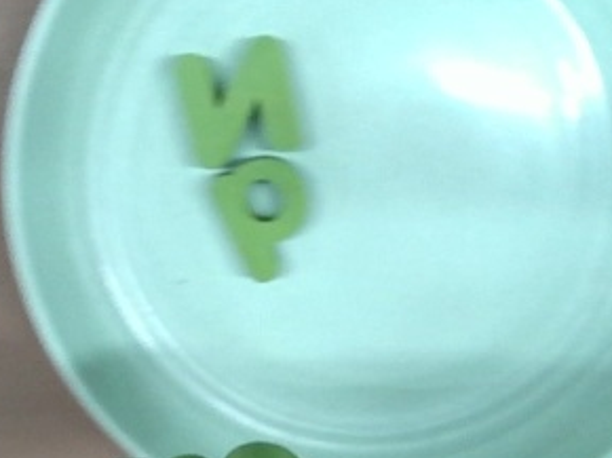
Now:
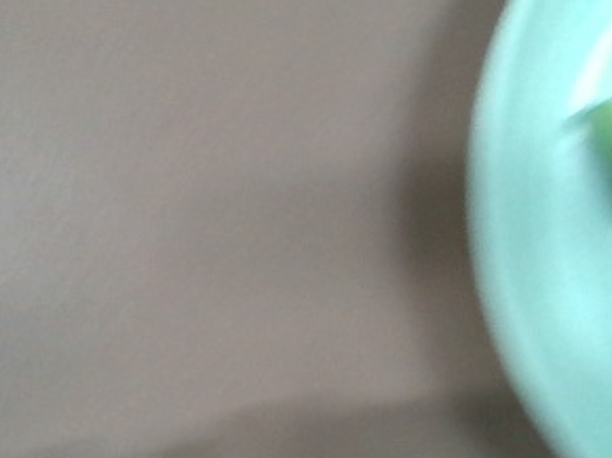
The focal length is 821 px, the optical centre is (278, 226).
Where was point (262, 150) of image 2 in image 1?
out of view
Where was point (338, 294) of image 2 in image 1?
out of view
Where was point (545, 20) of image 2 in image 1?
out of view
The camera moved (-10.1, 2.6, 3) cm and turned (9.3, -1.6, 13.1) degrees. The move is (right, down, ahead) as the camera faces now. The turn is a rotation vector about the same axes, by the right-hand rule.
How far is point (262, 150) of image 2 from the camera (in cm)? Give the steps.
In image 1: out of view, so can't triangulate
Estimated depth ≈ 20.0 cm
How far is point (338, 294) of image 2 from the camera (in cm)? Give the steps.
In image 1: out of view, so can't triangulate
Estimated depth ≈ 20.1 cm
